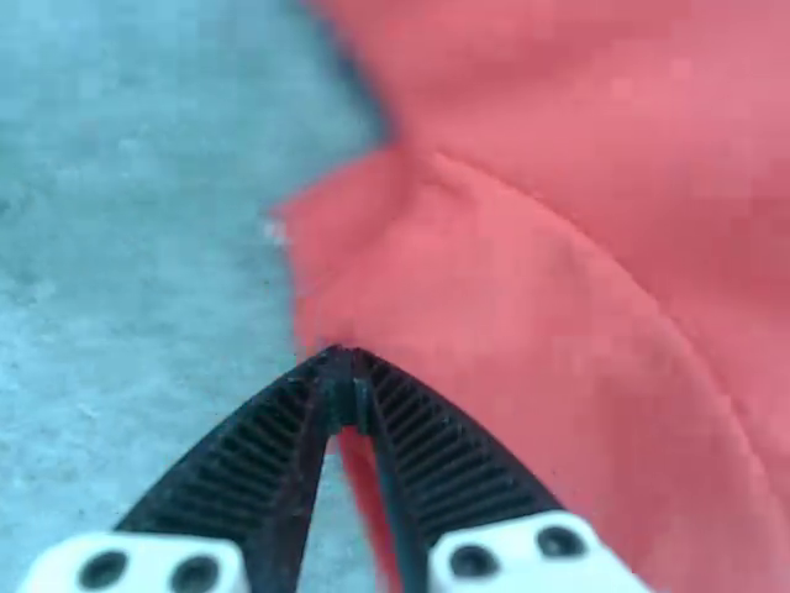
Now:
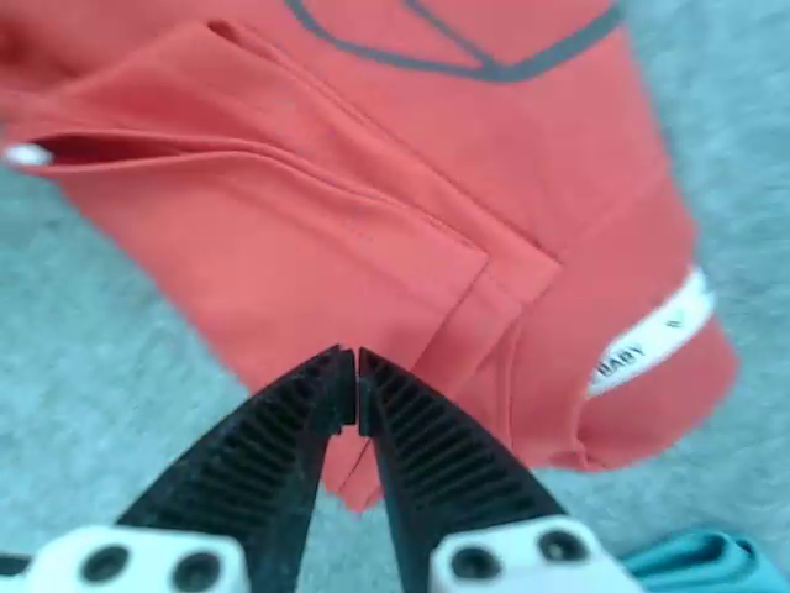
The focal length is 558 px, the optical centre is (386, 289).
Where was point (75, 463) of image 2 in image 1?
[318, 543]
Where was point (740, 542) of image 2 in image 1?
out of view
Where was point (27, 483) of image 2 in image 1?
hidden
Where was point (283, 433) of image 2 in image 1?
on the gripper
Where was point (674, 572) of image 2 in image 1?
out of view
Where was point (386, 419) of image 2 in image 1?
on the gripper
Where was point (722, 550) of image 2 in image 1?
out of view
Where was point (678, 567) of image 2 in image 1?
out of view
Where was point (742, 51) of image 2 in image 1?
out of view
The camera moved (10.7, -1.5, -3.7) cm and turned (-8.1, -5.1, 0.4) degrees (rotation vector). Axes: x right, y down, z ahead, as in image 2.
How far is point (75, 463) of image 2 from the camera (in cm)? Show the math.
In image 1: (318, 543)
Lens distortion: small
With the camera's turn undone = (318, 543) rotated by (8.1, 5.1, -0.4) degrees = (372, 452)
Parallax in x = 372 - 75 = 297 px
Pixels from centre = 372 - 386 = -14 px
Depth = (focal length * move right - pixels from centre * move ahead) / parallax = (558 * 10.7 - (-14) * (-3.7)) / 297 = (5970.6 - 51.8) / 297 = 5918.8 / 297 = 19.9 cm
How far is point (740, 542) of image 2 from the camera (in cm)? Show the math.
In image 1: out of view, so can't triangulate
Depth ≈ 20.0 cm
